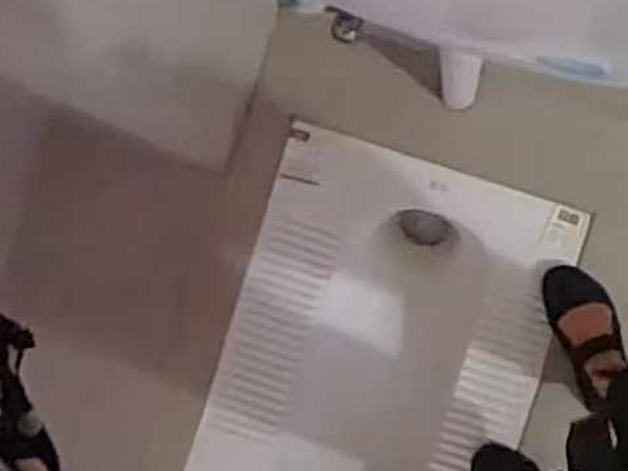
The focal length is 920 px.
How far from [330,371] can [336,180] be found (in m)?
0.281

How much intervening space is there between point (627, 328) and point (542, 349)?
0.402 ft

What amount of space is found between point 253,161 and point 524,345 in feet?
1.527

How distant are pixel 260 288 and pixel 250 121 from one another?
0.776 ft

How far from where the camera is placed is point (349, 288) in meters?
1.363

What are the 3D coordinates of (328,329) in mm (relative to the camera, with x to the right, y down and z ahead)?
(22, 139, 1357)

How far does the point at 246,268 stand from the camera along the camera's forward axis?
135.3cm

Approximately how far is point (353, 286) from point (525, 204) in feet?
0.927

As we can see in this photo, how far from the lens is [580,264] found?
1266 millimetres

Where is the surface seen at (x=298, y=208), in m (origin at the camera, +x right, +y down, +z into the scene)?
(-0.021, -0.039, 1.338)

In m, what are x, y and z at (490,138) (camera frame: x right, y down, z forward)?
(0.259, -0.143, 1.335)

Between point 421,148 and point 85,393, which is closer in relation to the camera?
point 85,393

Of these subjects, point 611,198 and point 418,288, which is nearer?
point 611,198

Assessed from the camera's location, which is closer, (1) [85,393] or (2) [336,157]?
(1) [85,393]

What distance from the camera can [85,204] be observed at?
3.645ft

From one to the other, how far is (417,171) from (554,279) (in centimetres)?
25.5

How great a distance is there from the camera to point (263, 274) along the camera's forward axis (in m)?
1.333

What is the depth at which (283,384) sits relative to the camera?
133.3cm

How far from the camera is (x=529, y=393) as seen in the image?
1275mm

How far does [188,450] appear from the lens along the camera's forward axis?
134.2cm

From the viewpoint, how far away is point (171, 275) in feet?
4.192
